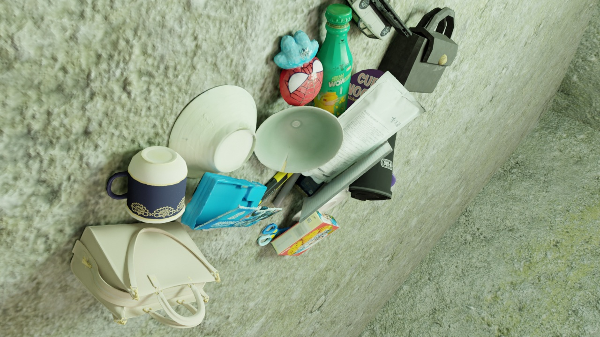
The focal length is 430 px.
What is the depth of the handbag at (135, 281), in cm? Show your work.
Edge pixels: (72, 272), (218, 272)
Real span ≈ 22.4 cm
Apparent span = 218 - 72 = 146 px
Depth = focal length * real span / apparent span = 430 * 22.4 / 146 = 66.0 cm
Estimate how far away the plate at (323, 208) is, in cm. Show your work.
Edge pixels: (293, 220), (348, 193)
Real span ≈ 15.4 cm
Apparent span = sqrt((348 - 293)^2 + (220 - 193)^2) = 61 px
Depth = focal length * real span / apparent span = 430 * 15.4 / 61 = 108.6 cm
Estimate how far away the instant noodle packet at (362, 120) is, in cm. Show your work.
Edge pixels: (312, 179), (406, 90)
Real span ≈ 26.6 cm
Apparent span = sqrt((406 - 312)^2 + (179 - 90)^2) = 129 px
Depth = focal length * real span / apparent span = 430 * 26.6 / 129 = 88.7 cm
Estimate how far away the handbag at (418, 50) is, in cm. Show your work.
Edge pixels: (451, 9), (401, 83)
Real span ≈ 21.1 cm
Apparent span = sqrt((451 - 401)^2 + (83 - 9)^2) = 89 px
Depth = focal length * real span / apparent span = 430 * 21.1 / 89 = 101.9 cm
